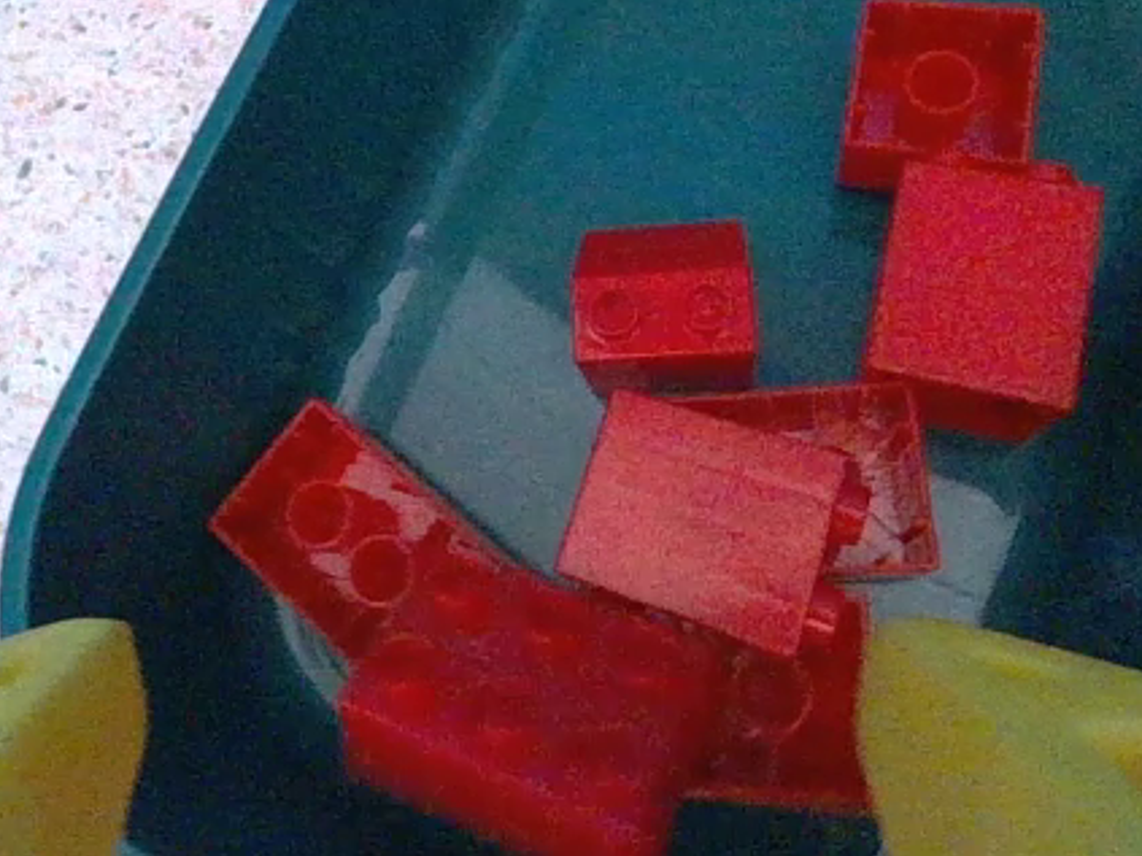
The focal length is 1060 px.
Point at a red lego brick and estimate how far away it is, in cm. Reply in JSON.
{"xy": [948, 71], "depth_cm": 19.7}
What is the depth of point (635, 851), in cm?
13.3
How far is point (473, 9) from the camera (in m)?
0.233
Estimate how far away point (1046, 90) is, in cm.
21.0
